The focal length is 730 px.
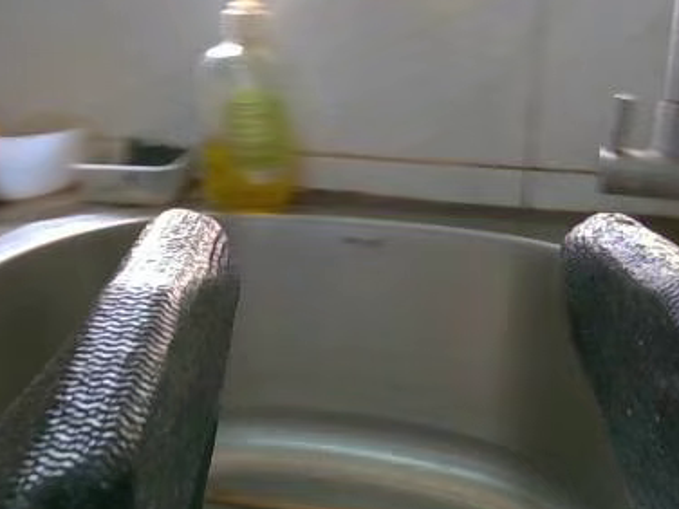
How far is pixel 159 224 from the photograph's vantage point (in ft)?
0.308

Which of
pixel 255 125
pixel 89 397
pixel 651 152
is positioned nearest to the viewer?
pixel 89 397

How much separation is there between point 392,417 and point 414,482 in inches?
1.87

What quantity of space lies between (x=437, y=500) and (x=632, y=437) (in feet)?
1.600

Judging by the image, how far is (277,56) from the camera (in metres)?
0.527

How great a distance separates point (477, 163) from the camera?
559 mm

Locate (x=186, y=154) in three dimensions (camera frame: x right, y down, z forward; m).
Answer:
(-0.121, -0.080, 0.578)

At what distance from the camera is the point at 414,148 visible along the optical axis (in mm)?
566

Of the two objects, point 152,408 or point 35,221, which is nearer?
point 152,408

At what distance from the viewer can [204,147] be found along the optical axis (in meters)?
0.548

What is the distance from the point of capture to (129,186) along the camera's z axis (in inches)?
21.40

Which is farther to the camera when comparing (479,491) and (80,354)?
(479,491)

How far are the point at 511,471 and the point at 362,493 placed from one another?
10.8 cm

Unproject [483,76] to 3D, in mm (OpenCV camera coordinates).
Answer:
(107, -132, 538)

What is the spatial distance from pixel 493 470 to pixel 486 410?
4.3 cm

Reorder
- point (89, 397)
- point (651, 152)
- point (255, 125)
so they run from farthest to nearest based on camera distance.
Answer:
1. point (255, 125)
2. point (651, 152)
3. point (89, 397)

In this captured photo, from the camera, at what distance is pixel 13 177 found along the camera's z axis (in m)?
0.536

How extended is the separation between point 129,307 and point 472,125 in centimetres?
50.6

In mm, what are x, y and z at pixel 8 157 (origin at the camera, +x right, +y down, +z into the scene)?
(-240, -70, 527)

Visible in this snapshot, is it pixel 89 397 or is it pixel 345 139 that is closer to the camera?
pixel 89 397

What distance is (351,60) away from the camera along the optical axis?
1.821ft

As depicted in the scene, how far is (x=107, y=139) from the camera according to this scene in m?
0.613

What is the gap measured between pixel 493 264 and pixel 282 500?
8.90 inches
